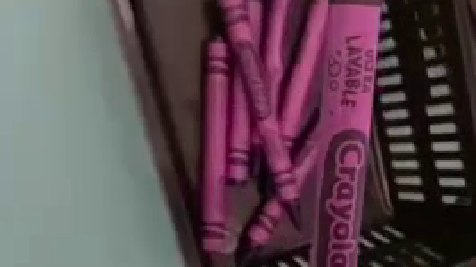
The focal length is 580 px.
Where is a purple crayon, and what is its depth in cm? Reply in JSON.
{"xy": [213, 225], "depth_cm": 20.2}
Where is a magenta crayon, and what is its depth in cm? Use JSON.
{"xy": [277, 153], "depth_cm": 20.6}
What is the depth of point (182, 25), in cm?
20.4
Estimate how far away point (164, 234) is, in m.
0.220
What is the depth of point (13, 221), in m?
0.203
